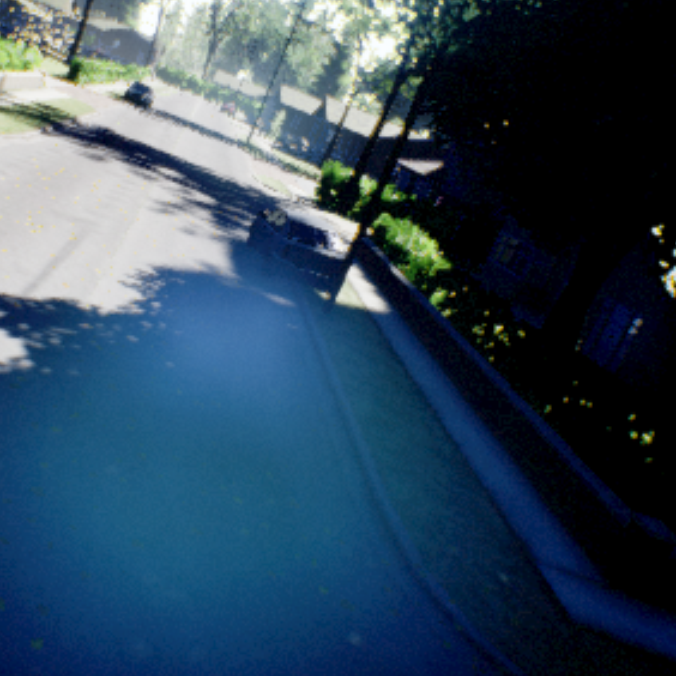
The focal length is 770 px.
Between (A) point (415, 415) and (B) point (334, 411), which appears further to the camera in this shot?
(A) point (415, 415)

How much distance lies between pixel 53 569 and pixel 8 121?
861 inches

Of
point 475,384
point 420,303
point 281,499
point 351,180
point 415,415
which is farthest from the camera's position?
point 351,180

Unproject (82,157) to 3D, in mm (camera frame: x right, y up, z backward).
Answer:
(-8565, 6066, -24305)

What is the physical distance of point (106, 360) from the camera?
10407 mm

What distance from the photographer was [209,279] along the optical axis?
16.8 metres

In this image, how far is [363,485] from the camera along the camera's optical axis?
10631mm

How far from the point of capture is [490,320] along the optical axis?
64.1 ft

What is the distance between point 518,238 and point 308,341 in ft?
79.4

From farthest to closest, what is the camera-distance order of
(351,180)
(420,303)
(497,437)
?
1. (351,180)
2. (420,303)
3. (497,437)

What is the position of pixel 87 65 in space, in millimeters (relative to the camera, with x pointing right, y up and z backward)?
(-17183, 18684, -48889)

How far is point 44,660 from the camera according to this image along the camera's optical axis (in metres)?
5.49

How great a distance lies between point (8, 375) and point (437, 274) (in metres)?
14.7

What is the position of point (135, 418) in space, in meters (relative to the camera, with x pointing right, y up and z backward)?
(-2.47, -0.94, -9.31)

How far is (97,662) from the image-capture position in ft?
18.7

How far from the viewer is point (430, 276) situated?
2209cm

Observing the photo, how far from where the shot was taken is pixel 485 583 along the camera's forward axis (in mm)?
9444

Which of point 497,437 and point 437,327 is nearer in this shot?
point 497,437

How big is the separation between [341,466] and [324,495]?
41.6 inches

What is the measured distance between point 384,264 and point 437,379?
28.4 ft

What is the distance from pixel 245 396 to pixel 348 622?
14.7 feet

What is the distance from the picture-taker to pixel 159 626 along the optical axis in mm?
6349
